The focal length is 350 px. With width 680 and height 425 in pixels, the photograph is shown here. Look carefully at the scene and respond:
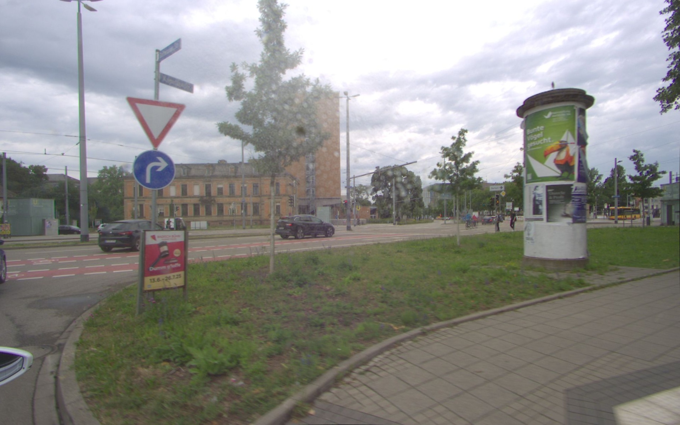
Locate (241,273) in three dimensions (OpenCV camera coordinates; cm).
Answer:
(-239, 127, 840)

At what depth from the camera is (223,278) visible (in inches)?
298

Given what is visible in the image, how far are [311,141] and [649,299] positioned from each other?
6991 millimetres

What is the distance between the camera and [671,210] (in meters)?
36.5

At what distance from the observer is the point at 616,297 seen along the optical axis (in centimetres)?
574

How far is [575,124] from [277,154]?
23.4 feet

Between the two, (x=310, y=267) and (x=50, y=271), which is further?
(x=50, y=271)

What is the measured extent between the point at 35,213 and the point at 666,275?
2054 inches

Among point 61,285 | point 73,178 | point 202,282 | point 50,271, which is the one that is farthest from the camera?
point 73,178

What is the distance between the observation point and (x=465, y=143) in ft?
49.1

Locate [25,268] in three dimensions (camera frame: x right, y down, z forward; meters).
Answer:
(-9.81, 1.48, 10.84)

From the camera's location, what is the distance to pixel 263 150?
8.15 meters

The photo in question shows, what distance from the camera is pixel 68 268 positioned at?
1061 cm

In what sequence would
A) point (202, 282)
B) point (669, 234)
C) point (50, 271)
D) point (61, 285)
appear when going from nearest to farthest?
1. point (202, 282)
2. point (61, 285)
3. point (50, 271)
4. point (669, 234)

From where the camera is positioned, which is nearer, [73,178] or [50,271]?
[50,271]

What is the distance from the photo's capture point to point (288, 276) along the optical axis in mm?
7634

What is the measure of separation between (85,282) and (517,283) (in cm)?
971

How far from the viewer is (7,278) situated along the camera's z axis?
9.01 meters

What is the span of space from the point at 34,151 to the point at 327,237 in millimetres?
19261

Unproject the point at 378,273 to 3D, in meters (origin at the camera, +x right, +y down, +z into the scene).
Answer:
(0.90, 1.25, 8.33)

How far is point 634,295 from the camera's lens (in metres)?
5.79

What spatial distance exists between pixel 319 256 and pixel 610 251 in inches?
437

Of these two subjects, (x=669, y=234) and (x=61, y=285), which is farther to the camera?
(x=669, y=234)
